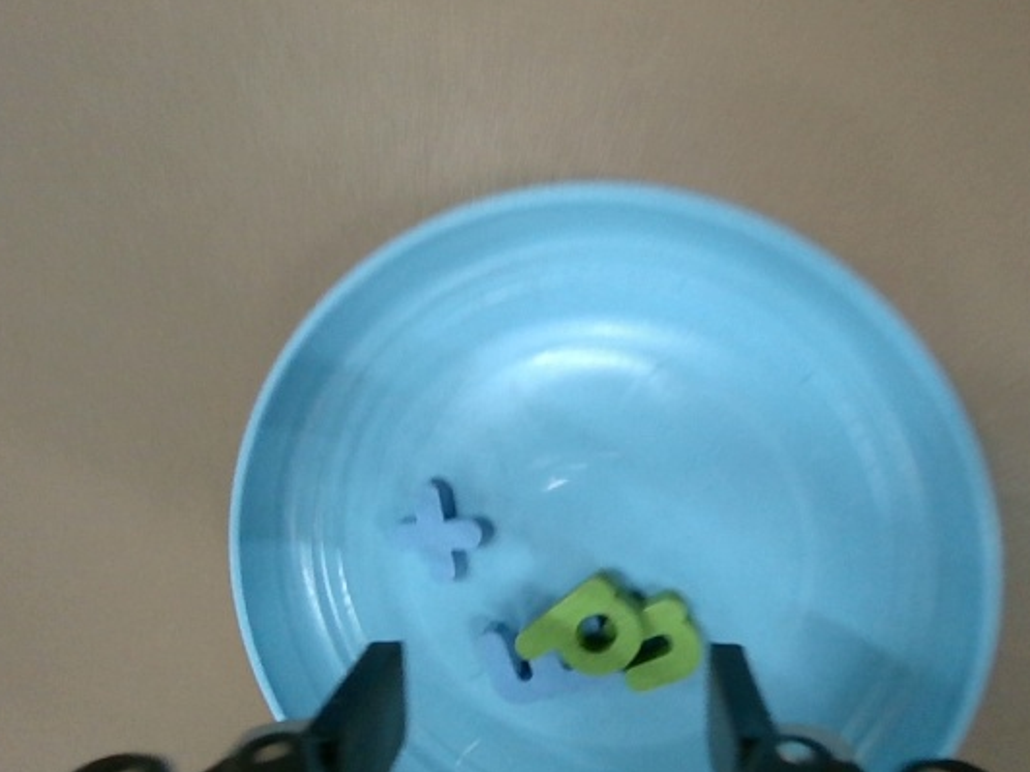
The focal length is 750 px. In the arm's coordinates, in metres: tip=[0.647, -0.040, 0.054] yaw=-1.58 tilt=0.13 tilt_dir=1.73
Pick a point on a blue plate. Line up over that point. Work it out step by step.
Blue plate: at (639, 374)
Spot straight below the gripper: (581, 633)
Offset right in the picture ≈ 0.016 m
Offset up in the picture ≈ 0.069 m
Picture right, in the arm's axes = (cos(yaw), sin(yaw)) = (cos(-1.58), sin(-1.58)) = (-0.009, -1.000)
Picture up, in the arm's axes = (-sin(yaw), cos(yaw)) = (1.000, -0.009)
Move = offset right * picture right + offset up * picture up = 0.016 * (-0.009, -1.000) + 0.069 * (1.000, -0.009) = (0.069, -0.017) m
Target = tip + move = (0.647, -0.040) + (0.069, -0.017) = (0.716, -0.057) m
Distance to move = sqrt(0.069^2 + (-0.017)^2) = 0.071 m
Lined up already (within 0.02 m)? 0.071 >= 0.02, so no
